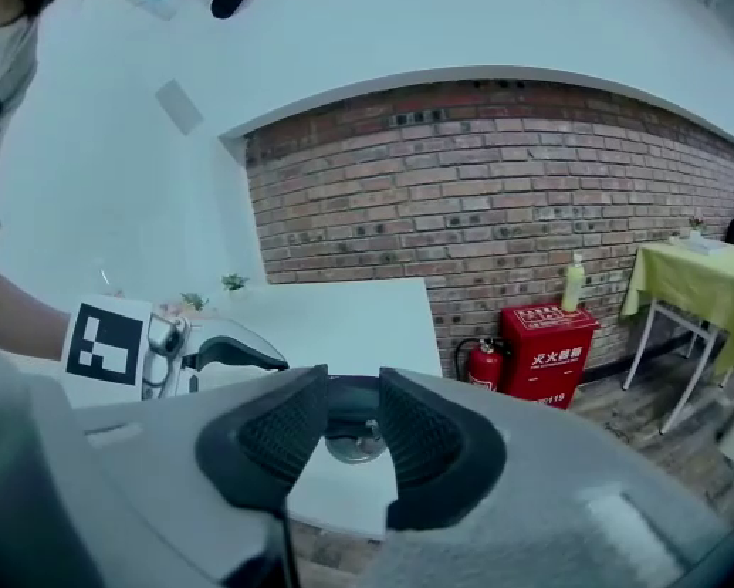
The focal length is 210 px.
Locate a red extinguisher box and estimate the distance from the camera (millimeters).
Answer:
(544, 352), 661 millimeters

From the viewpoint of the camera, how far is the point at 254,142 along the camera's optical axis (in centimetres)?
75.3

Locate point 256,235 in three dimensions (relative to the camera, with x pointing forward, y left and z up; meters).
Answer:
(0.919, 0.530, 0.273)

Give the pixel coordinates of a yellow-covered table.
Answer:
(693, 281)

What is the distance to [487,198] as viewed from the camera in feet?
2.280

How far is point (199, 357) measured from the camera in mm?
178

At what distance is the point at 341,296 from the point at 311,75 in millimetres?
764

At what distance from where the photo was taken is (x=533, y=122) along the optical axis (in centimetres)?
54.7

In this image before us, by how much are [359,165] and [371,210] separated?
185 millimetres

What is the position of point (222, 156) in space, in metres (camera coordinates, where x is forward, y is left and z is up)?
(0.680, 0.617, 0.568)

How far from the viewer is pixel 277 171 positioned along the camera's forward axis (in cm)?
79.2

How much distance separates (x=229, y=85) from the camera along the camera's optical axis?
52.2cm

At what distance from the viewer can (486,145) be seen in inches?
24.55

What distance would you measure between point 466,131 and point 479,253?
46.5 cm

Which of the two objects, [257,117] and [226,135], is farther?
[226,135]

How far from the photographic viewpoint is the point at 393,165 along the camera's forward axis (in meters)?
0.713

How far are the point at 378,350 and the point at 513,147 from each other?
856 millimetres

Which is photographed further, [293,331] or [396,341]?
[293,331]

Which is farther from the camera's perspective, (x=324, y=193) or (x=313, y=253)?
(x=313, y=253)
